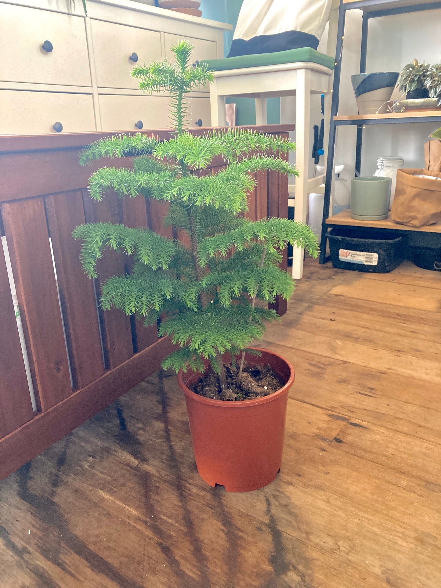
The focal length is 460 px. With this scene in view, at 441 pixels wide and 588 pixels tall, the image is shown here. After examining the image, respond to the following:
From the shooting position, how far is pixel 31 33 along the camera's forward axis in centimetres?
162

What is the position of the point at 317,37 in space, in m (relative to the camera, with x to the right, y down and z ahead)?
(0.42, -1.10, 1.98)

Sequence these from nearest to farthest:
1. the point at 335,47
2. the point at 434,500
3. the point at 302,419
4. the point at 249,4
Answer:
the point at 434,500 → the point at 302,419 → the point at 249,4 → the point at 335,47

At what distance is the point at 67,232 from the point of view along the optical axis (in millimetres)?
935

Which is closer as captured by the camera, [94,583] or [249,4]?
[94,583]

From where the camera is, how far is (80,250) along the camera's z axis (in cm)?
98

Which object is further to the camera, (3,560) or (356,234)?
(356,234)

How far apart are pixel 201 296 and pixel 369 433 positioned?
52 cm

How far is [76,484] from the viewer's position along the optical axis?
0.94 metres

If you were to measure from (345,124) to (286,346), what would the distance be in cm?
121

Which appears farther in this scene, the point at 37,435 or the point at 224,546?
the point at 37,435

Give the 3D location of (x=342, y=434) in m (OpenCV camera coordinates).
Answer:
(0.28, 0.32, 1.06)

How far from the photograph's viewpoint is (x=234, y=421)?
832 millimetres

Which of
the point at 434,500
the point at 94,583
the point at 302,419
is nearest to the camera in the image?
the point at 94,583

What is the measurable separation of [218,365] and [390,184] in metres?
1.68

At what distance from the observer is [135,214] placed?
1101 mm

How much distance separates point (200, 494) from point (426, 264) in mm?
1682

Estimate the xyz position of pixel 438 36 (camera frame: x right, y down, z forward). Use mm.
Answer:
(1015, -1200, 2152)

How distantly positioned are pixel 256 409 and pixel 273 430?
0.08 metres

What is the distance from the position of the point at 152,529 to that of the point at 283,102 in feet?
7.72

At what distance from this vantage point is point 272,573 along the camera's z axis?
2.39 feet

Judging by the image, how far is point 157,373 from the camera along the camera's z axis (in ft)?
4.43

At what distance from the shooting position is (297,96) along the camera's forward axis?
1.86 meters
